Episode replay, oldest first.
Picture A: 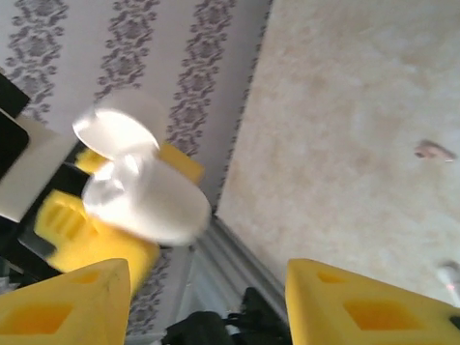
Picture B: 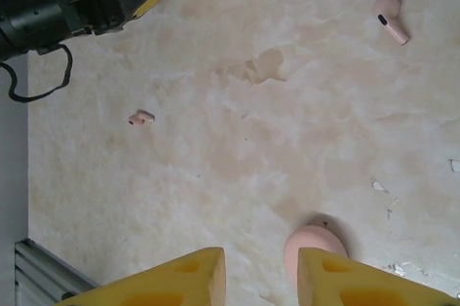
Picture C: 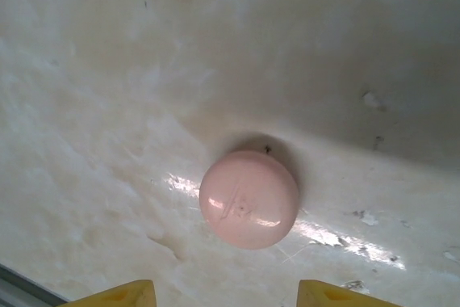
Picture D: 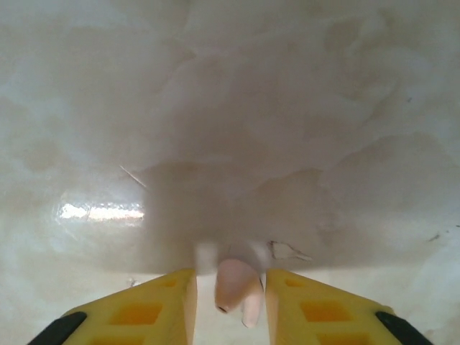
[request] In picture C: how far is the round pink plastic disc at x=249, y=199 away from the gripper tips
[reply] around 6.0 centimetres
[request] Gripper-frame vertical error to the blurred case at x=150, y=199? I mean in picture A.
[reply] 0.7 centimetres up
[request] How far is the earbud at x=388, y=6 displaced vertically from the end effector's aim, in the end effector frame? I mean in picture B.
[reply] 3.3 centimetres up
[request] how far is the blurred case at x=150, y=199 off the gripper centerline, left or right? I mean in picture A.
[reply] 1.7 centimetres left
